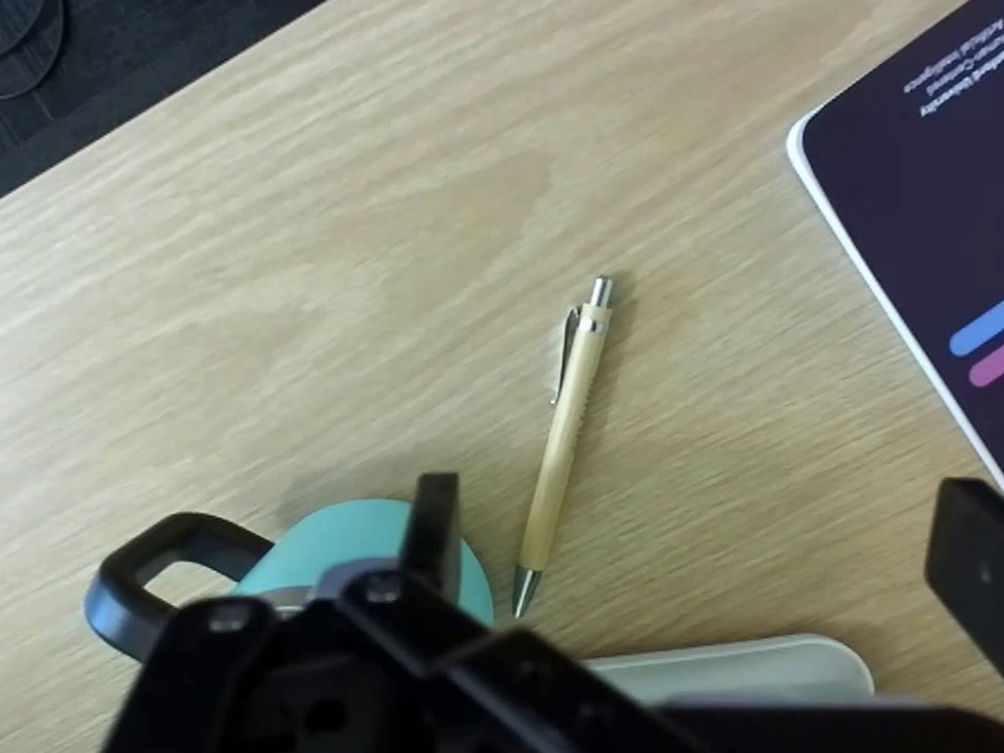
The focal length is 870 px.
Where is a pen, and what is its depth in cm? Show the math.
Location: (589, 314)
Edges: (526, 610), (597, 278)
Span in the image = √((597 - 526)² + (610 - 278)²) = 340 px
Real span ≈ 13.1 cm
Distance from the camera = focal length × real span / span in the image = 870 × 13.1 / 340 = 33.5 cm
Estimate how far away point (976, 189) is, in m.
0.31
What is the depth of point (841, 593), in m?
0.34
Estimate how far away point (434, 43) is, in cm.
30.7
